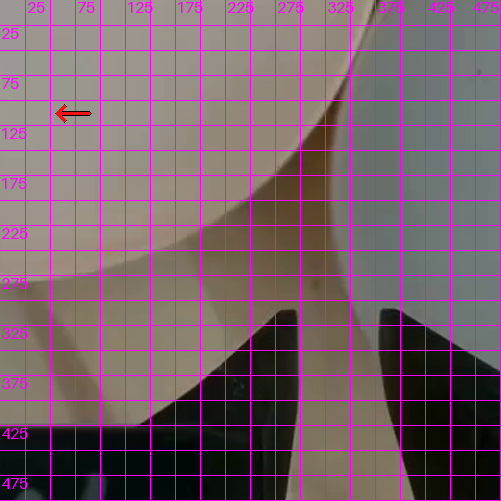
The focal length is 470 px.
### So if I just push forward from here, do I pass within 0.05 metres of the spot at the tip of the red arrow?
No.

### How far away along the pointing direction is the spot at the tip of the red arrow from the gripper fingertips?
About 0.036 metres.

